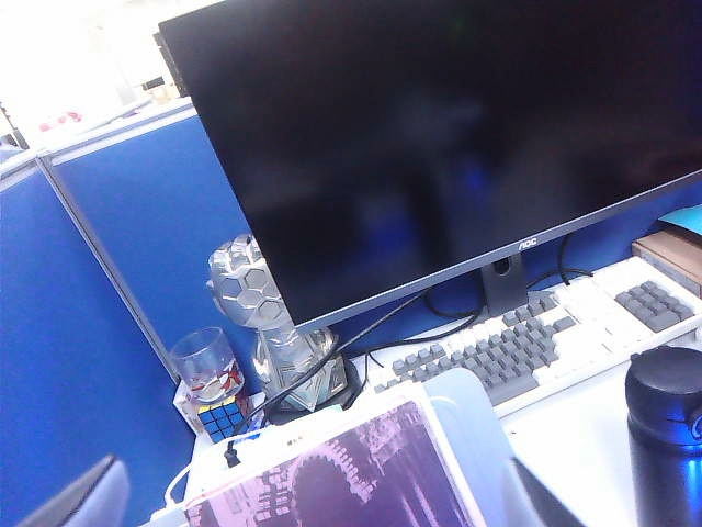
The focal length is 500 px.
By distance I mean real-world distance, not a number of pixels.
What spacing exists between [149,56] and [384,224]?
410.0 centimetres

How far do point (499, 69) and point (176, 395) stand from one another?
2.079 ft

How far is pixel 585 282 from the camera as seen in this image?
71.7 cm

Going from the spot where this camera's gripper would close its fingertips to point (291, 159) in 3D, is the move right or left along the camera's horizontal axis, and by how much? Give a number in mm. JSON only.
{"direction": "left", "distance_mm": 64}

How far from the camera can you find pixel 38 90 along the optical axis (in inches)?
136.92

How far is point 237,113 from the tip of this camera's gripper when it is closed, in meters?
0.457

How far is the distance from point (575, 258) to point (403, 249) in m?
0.374

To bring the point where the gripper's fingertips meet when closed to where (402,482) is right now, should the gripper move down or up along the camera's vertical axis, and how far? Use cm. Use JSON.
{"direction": "down", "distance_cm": 9.0}

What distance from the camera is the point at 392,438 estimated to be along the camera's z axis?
29.7 cm

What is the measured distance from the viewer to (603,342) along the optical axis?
634 millimetres

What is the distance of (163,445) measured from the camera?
0.673m

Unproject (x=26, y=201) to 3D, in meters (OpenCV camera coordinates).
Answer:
(-0.380, -0.072, 0.570)

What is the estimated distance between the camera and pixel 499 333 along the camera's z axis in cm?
68.8

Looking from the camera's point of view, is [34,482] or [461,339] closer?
[34,482]

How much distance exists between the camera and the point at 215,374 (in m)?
0.718

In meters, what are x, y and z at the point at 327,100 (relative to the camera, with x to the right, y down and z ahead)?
(-0.034, -0.167, 0.508)

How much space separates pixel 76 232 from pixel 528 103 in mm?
584

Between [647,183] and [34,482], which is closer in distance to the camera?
[34,482]

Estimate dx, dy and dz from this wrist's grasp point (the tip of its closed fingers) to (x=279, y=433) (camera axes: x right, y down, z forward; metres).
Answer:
(-0.096, 0.180, 0.550)

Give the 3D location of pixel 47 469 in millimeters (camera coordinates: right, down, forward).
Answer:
(-278, 182, 444)

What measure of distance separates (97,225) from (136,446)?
295mm

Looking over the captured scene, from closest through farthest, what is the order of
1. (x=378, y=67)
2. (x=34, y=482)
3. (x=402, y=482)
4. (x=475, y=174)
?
(x=402, y=482)
(x=34, y=482)
(x=378, y=67)
(x=475, y=174)

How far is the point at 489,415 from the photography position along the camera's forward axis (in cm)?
35.3

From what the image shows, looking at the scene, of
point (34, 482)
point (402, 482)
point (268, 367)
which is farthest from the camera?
point (268, 367)

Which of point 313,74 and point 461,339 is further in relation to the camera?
point 461,339

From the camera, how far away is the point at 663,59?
1.843 feet

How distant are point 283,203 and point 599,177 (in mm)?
381
